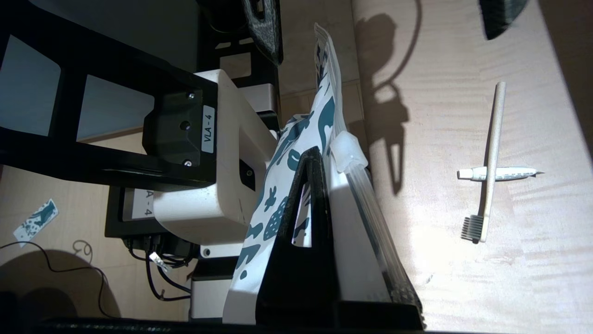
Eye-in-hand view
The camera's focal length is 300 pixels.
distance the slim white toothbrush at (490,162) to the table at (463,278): 0.118 meters.
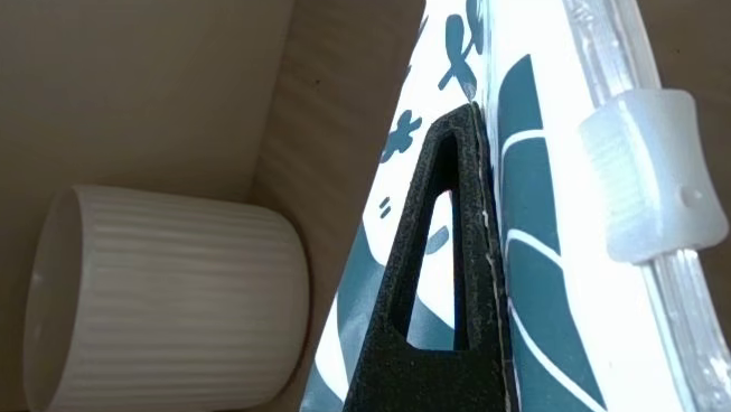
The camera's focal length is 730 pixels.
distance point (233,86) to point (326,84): 0.063 meters.
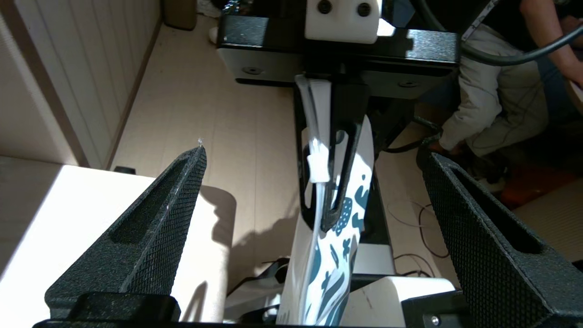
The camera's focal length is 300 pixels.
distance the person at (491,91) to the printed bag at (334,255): 1.348 meters.
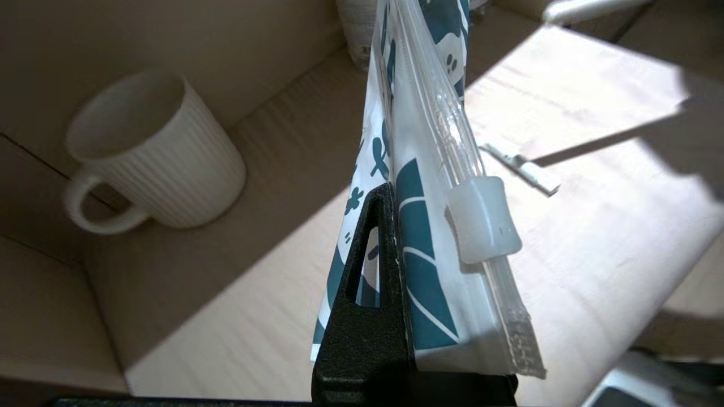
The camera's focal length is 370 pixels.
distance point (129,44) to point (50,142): 0.095 meters.
